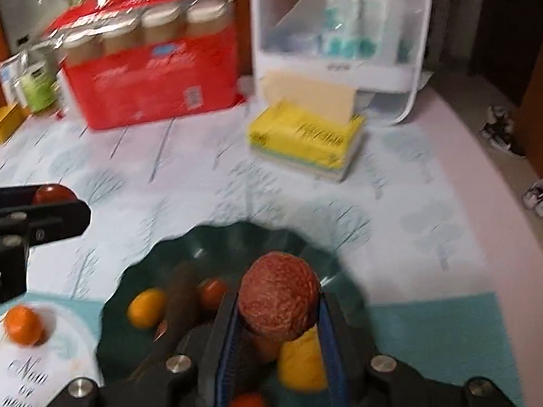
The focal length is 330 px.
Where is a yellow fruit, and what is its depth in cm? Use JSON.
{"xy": [147, 309], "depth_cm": 26.3}
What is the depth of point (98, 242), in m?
0.349
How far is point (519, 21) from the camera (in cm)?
172.1
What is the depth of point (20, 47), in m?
0.462
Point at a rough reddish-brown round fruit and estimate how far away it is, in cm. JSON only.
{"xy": [279, 290], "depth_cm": 10.4}
